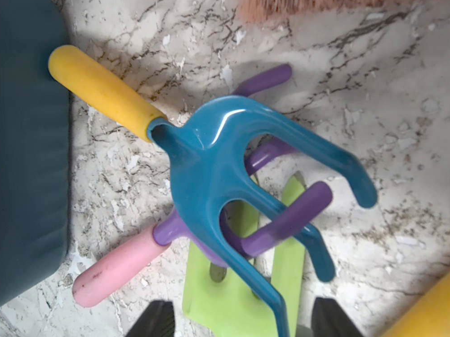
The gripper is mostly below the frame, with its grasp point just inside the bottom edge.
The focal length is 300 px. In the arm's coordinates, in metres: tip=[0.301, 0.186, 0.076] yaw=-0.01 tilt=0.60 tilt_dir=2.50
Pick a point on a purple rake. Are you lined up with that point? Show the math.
Purple rake: at (285, 220)
Where the gripper would land if lowered vertically: (297, 244)
Gap right in the image ≈ 0.007 m (measured parallel to the ground, though from here the point appears left of the landing spot)
Gap up in the image ≈ 0.024 m
Image right, in the arm's axes = (cos(yaw), sin(yaw)) = (cos(-0.01), sin(-0.01)) = (1.000, -0.010)
Image up, in the arm's axes = (-sin(yaw), cos(yaw)) = (0.010, 1.000)
Move = gap right × image right + gap up × image up = 0.007 × (1.000, -0.010) + 0.024 × (0.010, 1.000) = (0.007, 0.024) m
Goal = tip + move = (0.301, 0.186) + (0.007, 0.024) = (0.308, 0.210) m
Distance to move = √(0.007² + 0.024²) = 0.025 m
Lined up (within 0.02 m)? 0.025 ≥ 0.02, so no
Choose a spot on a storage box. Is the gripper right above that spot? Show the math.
Storage box: at (24, 142)
Where the gripper would land if lowered vertically: (297, 244)
Gap right in the image ≈ -0.175 m
Gap up in the image ≈ 0.039 m
Image right, in the arm's axes = (cos(yaw), sin(yaw)) = (cos(-0.01), sin(-0.01)) = (1.000, -0.010)
Image up, in the arm's axes = (-sin(yaw), cos(yaw)) = (0.010, 1.000)
Move = gap right × image right + gap up × image up = -0.175 × (1.000, -0.010) + 0.039 × (0.010, 1.000) = (-0.175, 0.041) m
Goal = tip + move = (0.301, 0.186) + (-0.175, 0.041) = (0.126, 0.227) m
Distance to move = √((-0.175)² + 0.041²) = 0.180 m
Lined up (within 0.02 m)? 0.180 ≥ 0.02, so no
